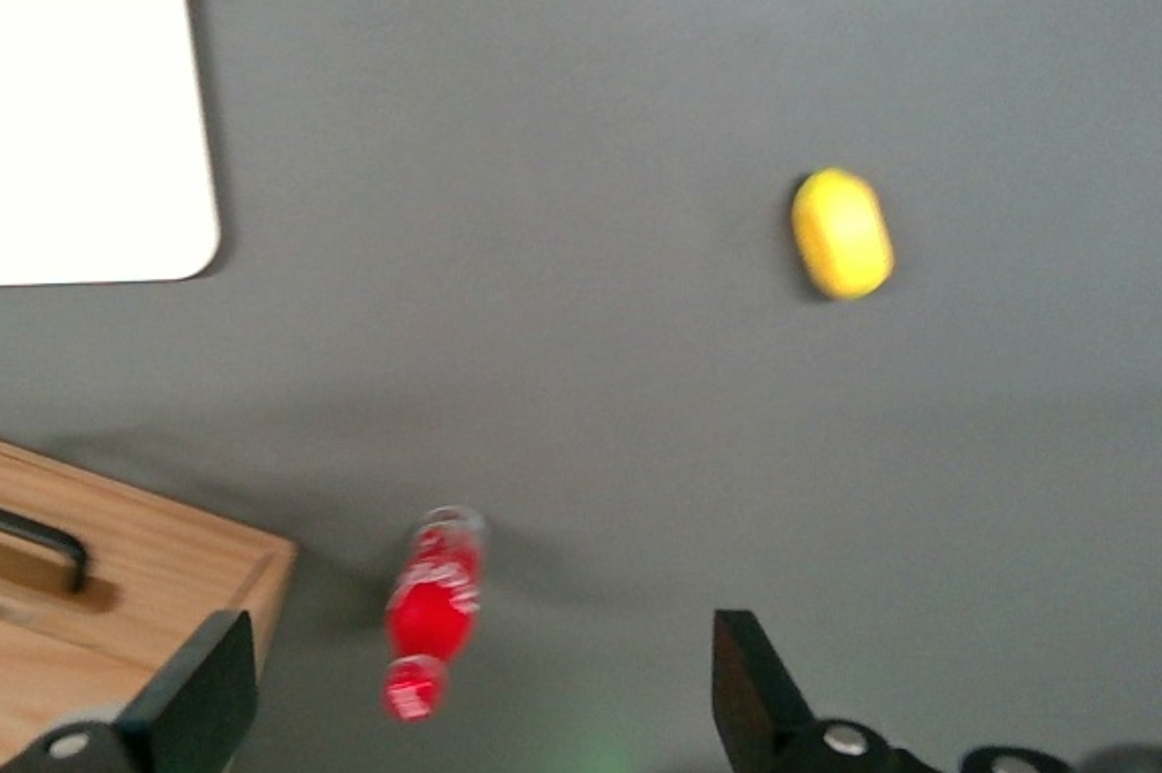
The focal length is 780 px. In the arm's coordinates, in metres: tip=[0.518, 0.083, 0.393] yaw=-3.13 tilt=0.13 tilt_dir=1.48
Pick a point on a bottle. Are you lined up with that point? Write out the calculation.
Bottle: pixel (428, 616)
Going straight down, the gripper lands at: (518, 287)
Gap right in the image ≈ -0.056 m
Gap up in the image ≈ -0.180 m
Image right, in the arm's axes = (cos(yaw), sin(yaw)) = (cos(-3.13), sin(-3.13)) = (-1.000, -0.012)
Image up, in the arm's axes = (-sin(yaw), cos(yaw)) = (0.012, -1.000)
Move = gap right * image right + gap up * image up = -0.056 * (-1.000, -0.012) + (-0.180) * (0.012, -1.000) = (0.054, 0.181) m
Target = tip + move = (0.518, 0.083) + (0.054, 0.181) = (0.572, 0.264) m
Length of the move = sqrt(0.054^2 + 0.181^2) = 0.189 m
Lined up (within 0.02 m)? 0.189 >= 0.02, so no
